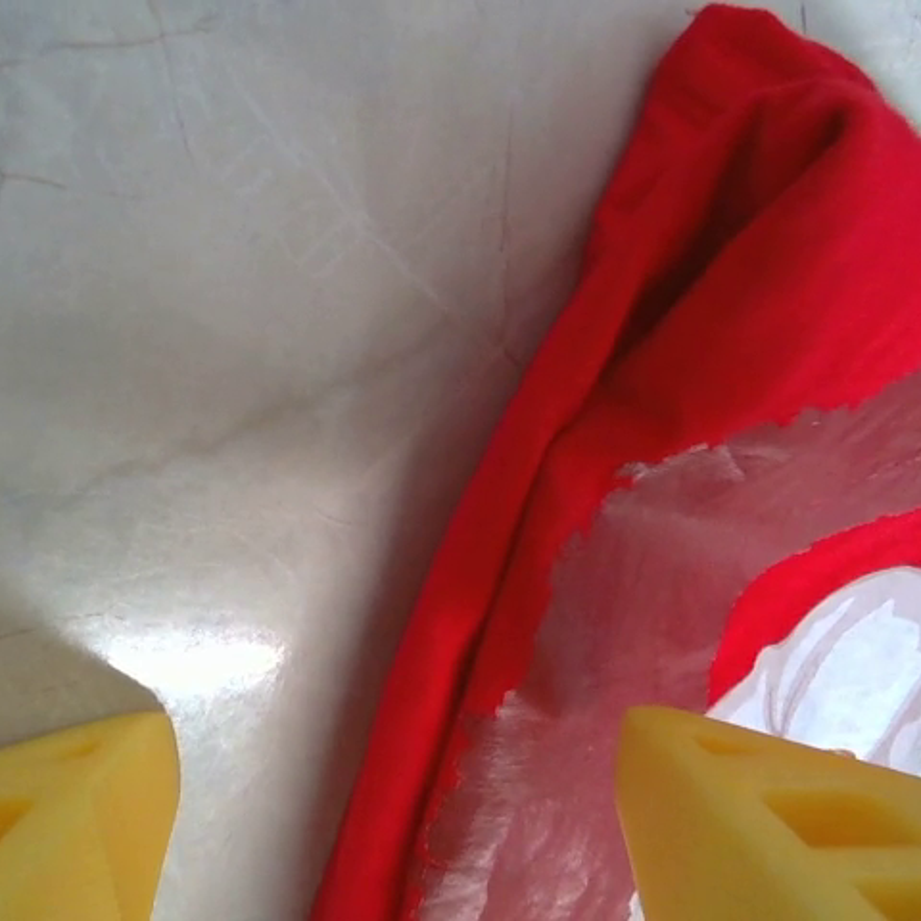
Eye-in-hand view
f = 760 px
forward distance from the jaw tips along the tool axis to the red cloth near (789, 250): 19mm.
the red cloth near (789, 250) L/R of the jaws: Right.
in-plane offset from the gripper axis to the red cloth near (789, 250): Right: 45mm and up: 57mm.
